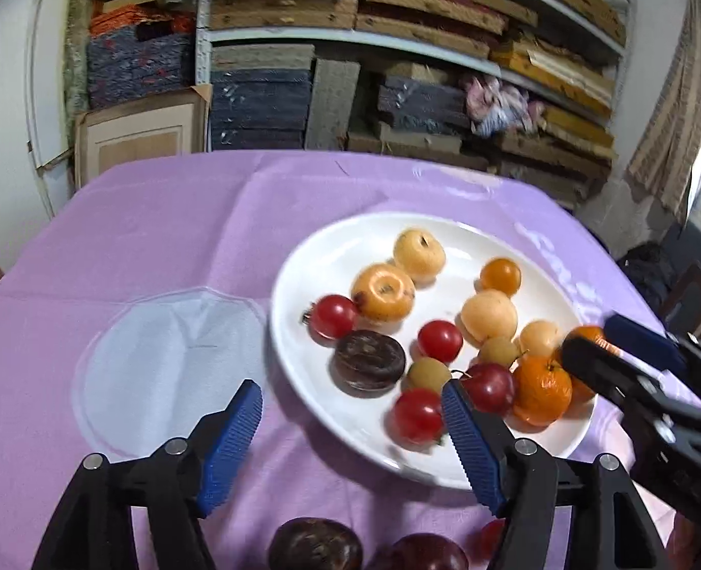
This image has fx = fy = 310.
- Tell me how far into the scene the red plum at (424, 569) sits, measured from the camera.
1: 9.0 centimeters
2: 4.4 centimeters
- 1: 9.0 centimeters
- Compute the depth of the dark brown fruit at (315, 557) in camera coordinates.
1: 4.3 centimeters
2: 10.0 centimeters
3: 6.6 centimeters
- 2: 10.0 centimeters
- In terms of depth, which comes first from the camera: the red tomato at (417, 417) or the white plate at (310, 272)?
1: the white plate
2: the red tomato
- 2: the red tomato
- Can you tell me whether the spot at pixel (114, 393) or the spot at pixel (205, 88) is closer to the camera?
1: the spot at pixel (114, 393)
2: the spot at pixel (205, 88)
- 1: the spot at pixel (114, 393)
